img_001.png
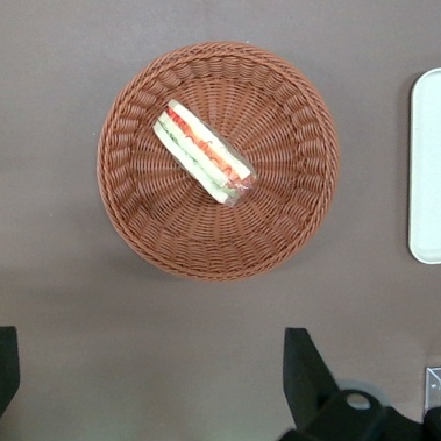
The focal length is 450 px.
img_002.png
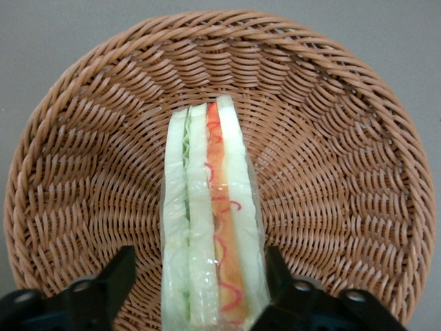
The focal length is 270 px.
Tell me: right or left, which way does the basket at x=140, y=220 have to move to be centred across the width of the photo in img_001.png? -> Right.
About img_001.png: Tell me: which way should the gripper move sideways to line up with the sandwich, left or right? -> Right.
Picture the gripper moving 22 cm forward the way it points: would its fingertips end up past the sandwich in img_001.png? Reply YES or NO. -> NO.
